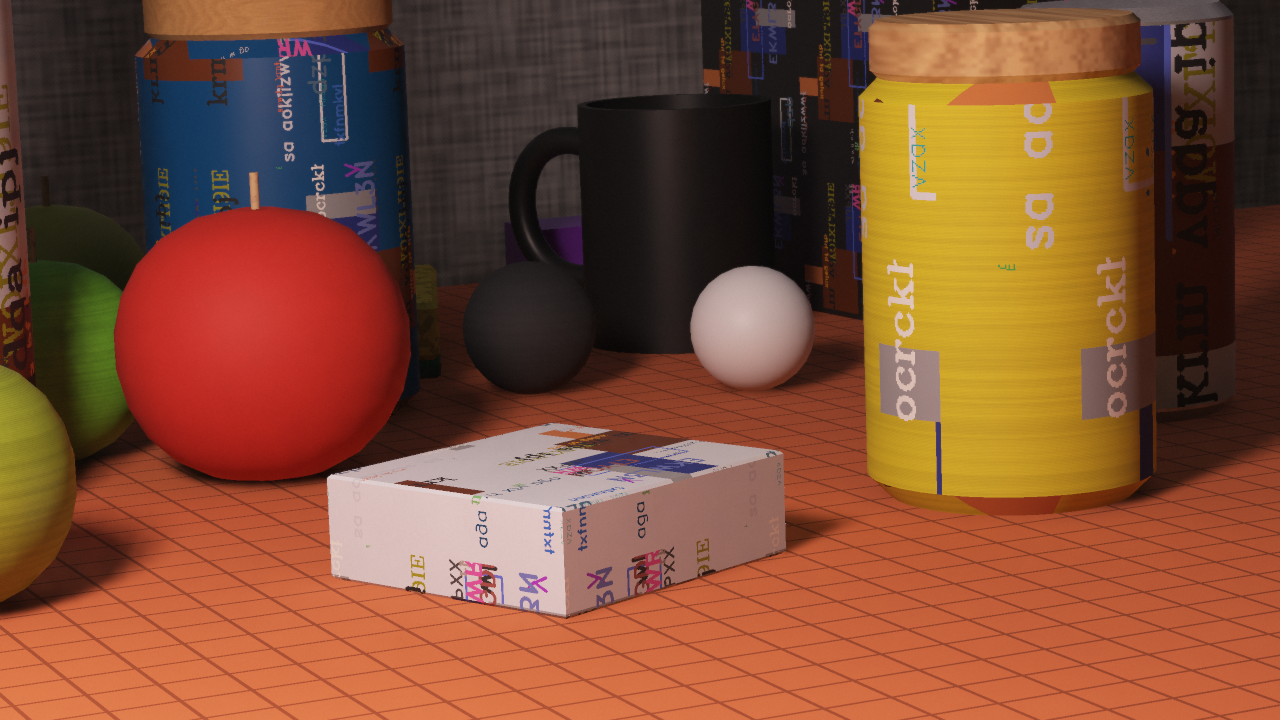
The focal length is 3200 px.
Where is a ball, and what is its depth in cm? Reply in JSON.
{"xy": [752, 328], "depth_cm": 100.0}
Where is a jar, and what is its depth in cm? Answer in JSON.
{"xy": [1008, 260], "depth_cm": 80.5}
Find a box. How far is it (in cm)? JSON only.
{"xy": [557, 517], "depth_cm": 72.4}
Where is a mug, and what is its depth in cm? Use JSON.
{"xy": [656, 207], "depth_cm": 109.3}
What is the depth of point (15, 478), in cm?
73.0
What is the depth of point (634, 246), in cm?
109.8
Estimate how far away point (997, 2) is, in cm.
111.1
